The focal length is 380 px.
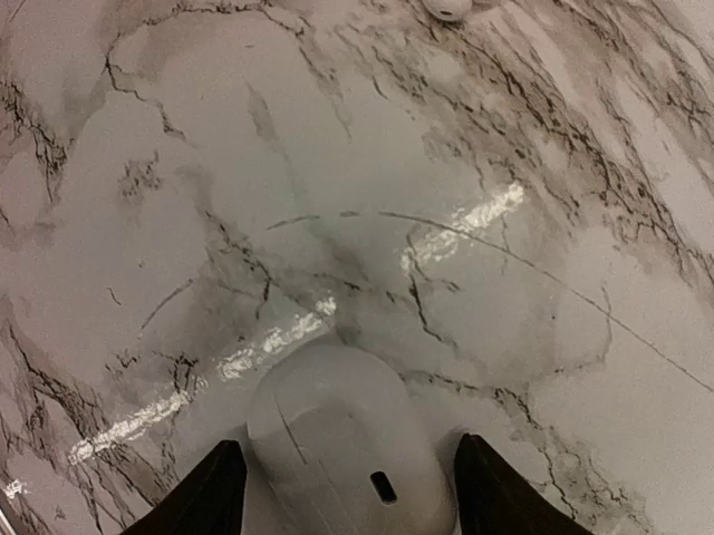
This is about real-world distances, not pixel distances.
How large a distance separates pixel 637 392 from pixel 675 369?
0.018m

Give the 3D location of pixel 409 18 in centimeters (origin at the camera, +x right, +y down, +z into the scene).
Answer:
(2.0, -7.7, 10.2)

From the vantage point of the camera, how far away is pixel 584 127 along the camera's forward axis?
0.319 ft

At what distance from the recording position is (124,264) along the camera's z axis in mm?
103

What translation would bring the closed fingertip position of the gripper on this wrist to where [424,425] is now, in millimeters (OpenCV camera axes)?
(20, -9, 2)

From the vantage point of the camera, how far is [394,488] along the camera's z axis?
0.083 meters

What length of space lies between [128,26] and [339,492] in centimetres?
16.6

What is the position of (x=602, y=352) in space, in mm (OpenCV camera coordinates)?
(75, 26, 94)

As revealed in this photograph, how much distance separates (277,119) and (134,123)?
0.049m

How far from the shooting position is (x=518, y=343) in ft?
0.314

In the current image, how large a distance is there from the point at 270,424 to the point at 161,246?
58mm

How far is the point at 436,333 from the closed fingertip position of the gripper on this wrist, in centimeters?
4.1

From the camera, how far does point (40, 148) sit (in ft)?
0.351

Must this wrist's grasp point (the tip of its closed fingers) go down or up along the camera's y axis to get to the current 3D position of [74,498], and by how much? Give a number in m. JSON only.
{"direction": "down", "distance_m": 0.036}

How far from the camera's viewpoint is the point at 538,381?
0.095m

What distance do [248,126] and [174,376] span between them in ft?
0.245

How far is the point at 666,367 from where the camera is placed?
0.303ft

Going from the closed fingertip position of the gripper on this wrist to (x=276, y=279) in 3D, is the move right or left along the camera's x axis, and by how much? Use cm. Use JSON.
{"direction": "left", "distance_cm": 2.0}

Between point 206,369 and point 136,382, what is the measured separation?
2.5cm

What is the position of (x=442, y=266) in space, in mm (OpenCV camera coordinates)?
(25, 0, 98)

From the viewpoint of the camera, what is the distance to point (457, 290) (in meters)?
0.097

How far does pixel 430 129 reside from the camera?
0.100 meters
